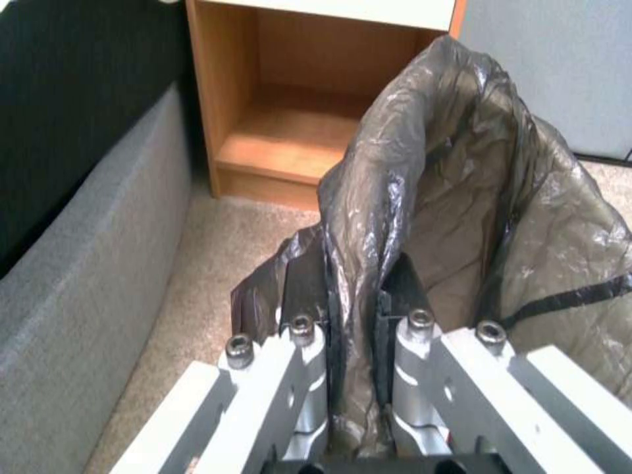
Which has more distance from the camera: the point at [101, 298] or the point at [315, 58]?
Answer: The point at [315, 58]
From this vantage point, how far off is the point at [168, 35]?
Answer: 42.9 cm
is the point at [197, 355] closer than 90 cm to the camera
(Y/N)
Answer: Y
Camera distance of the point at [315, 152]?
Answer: 59.3 cm
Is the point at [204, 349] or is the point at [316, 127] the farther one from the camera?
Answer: The point at [316, 127]
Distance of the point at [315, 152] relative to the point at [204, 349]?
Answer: 32.0 cm
